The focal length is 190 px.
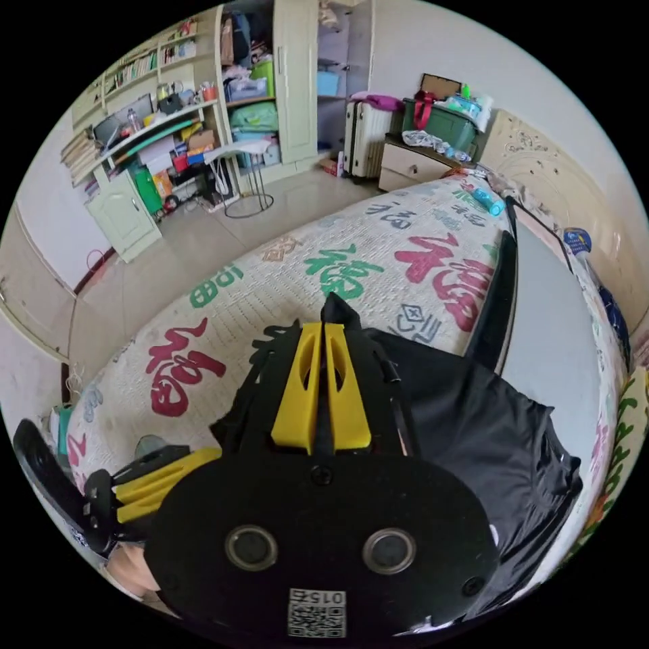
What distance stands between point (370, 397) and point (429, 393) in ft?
0.506

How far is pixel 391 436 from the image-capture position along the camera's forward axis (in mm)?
58

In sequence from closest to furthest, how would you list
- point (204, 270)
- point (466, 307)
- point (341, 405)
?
point (341, 405), point (466, 307), point (204, 270)

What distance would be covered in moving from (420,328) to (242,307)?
25.0 cm

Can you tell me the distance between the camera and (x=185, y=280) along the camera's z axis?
106.0cm

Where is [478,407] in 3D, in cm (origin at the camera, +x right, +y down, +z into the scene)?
(17.7, 9.1, 16.5)

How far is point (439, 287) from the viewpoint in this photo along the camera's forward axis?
0.927 feet

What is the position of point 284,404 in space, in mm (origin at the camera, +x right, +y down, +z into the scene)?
(-15, 30, 70)

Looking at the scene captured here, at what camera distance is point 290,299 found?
26.5cm

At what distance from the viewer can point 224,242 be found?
122.7 cm

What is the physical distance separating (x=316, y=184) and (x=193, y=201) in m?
1.468

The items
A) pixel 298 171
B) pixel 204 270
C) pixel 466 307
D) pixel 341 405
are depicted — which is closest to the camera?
pixel 341 405

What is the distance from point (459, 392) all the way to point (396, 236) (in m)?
0.314

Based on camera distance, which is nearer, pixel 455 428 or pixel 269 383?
pixel 269 383

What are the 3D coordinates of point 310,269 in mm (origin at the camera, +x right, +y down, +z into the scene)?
(-22, -94, 296)

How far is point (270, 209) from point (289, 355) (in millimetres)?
1749

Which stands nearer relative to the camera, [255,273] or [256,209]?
[255,273]

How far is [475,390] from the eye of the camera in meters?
0.175

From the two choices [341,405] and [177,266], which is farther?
[177,266]

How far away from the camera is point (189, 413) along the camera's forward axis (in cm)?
18.0

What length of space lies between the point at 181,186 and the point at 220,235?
1.136 meters

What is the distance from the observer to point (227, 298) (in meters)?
0.266

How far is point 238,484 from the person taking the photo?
4.0 centimetres
